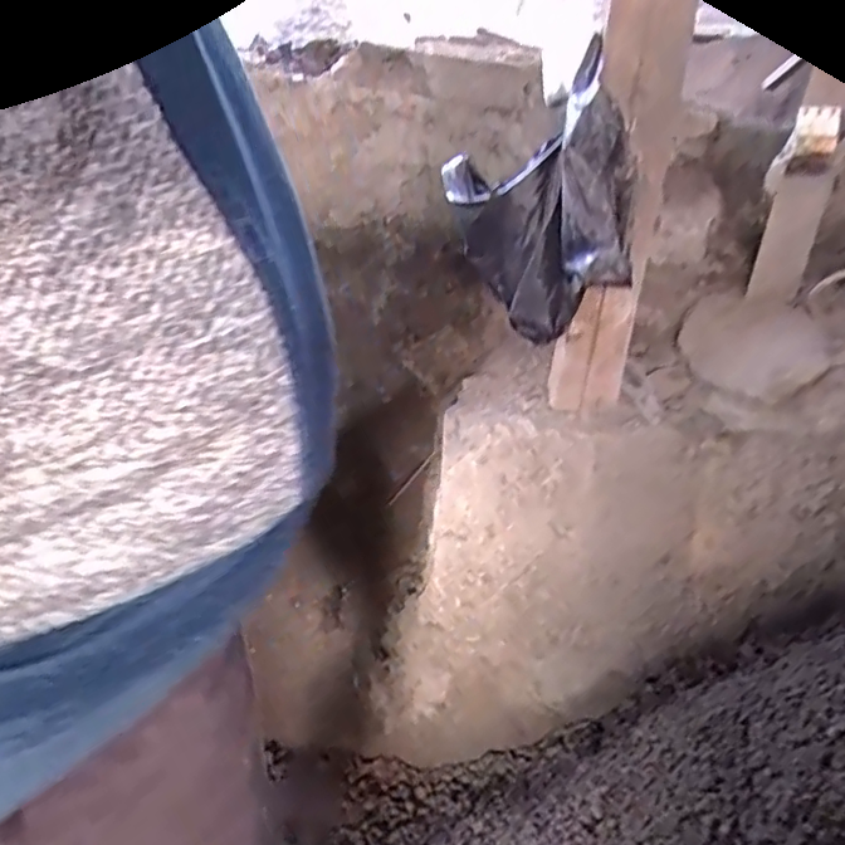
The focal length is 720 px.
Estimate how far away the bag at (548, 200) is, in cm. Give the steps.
Edge pixels: (598, 33), (532, 342)
True size ≈ 42.7 cm
Apparent size = √((598 − 532)² + (342 − 33)²) = 316 px
Distance = focal length × true size / apparent size = 720 × 42.7 / 316 = 97.3 cm
